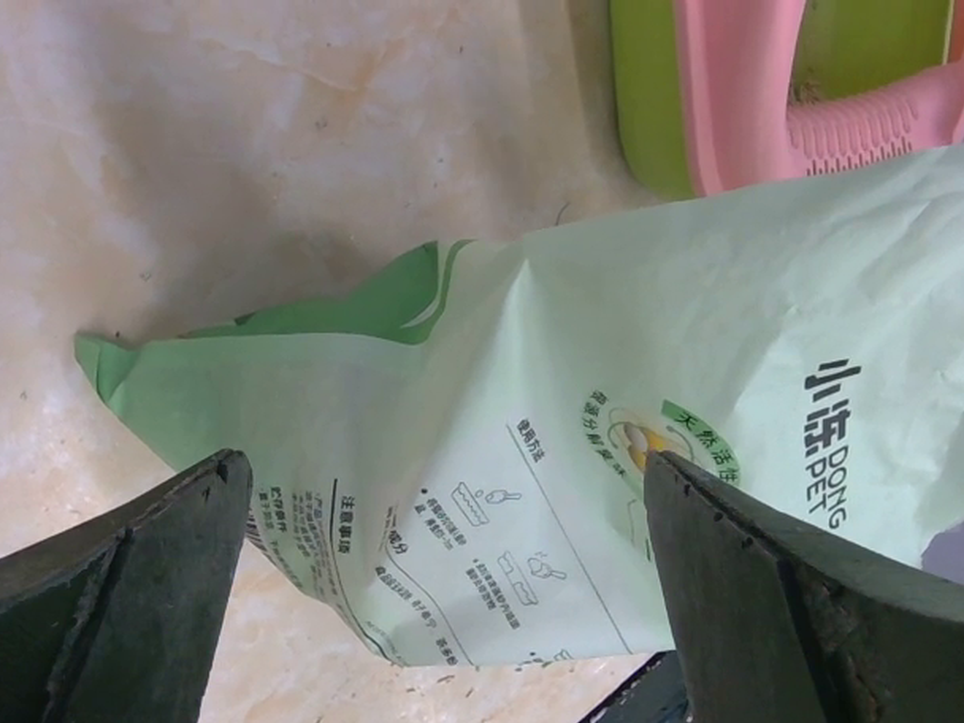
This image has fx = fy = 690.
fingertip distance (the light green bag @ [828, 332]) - 9.2 centimetres
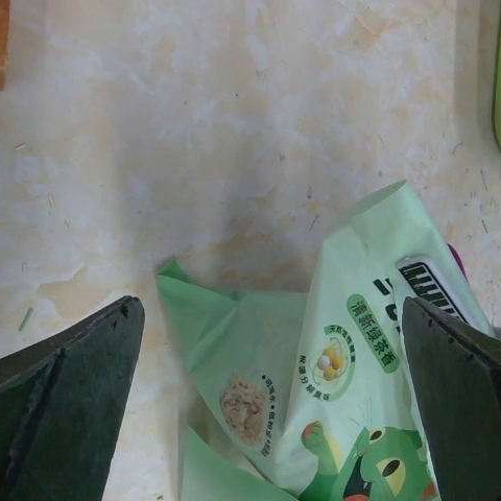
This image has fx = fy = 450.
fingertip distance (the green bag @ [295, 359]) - 9.6 centimetres
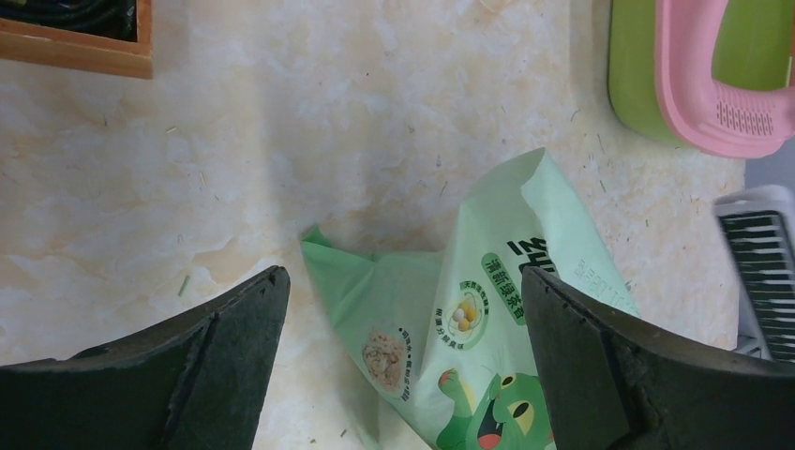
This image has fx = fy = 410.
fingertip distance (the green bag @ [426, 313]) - 9.5 centimetres
